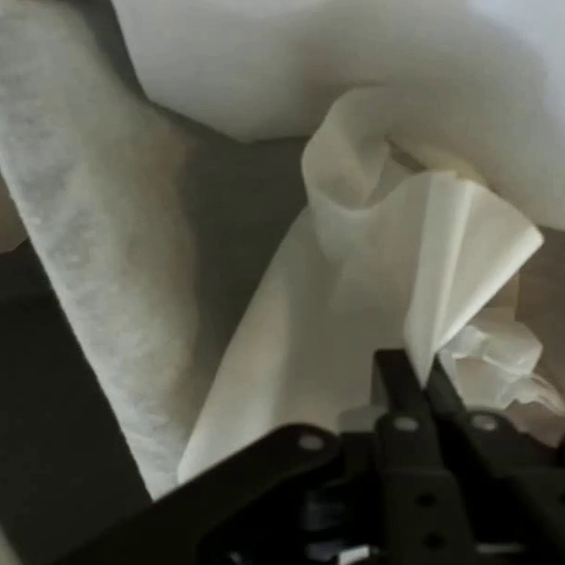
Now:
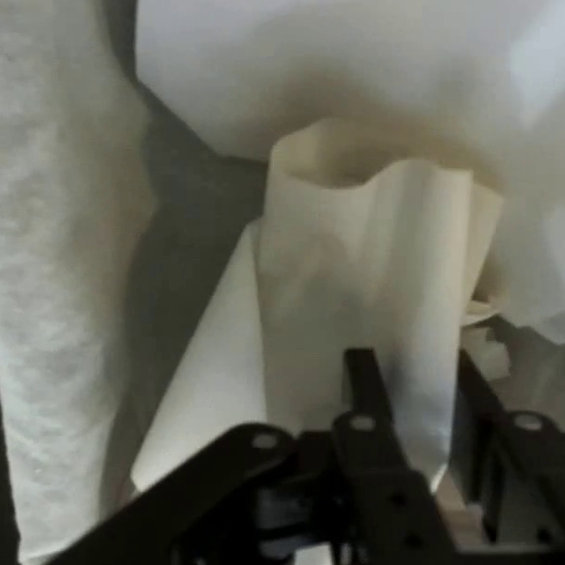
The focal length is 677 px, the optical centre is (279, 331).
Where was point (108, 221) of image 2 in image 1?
[158, 231]
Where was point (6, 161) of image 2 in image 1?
[54, 207]
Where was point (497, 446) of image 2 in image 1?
on the gripper
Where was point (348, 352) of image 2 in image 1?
moved
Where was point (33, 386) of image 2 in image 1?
[133, 390]
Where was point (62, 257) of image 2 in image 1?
[124, 274]
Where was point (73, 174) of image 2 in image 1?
[112, 201]
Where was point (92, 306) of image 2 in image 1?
[164, 309]
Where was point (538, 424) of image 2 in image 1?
on the gripper
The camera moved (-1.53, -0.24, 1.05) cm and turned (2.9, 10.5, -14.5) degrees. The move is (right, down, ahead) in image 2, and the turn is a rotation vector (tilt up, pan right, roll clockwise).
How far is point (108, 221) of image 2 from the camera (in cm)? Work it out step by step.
In image 1: (158, 231)
Lens distortion: small
Corrected for the turn = (158, 231) rotated by (-2.9, -10.5, 14.5) degrees = (53, 217)
Parallax in x = 53 - 108 = -55 px
Pixels from centre = 53 - 279 = -226 px
Depth = (focal length · move right - pixels from centre · move ahead) / parallax = (677 · (-1.53) - (-226) · 1.05) / (-55) = (-1035.81 - (-237.3)) / (-55) = -798.51 / (-55) = 14.5 cm
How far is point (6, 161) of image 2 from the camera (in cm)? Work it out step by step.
In image 1: (54, 207)
Lens distortion: small
Corrected for the turn = (54, 207) rotated by (-2.9, -10.5, 14.5) degrees = (-52, 162)
Parallax in x = -52 - 6 = -58 px
Pixels from centre = -52 - 279 = -331 px
Depth = (focal length · move right - pixels from centre · move ahead) / parallax = (677 · (-1.53) - (-331) · 1.05) / (-58) = (-1035.81 - (-347.55)) / (-58) = -688.26 / (-58) = 11.9 cm
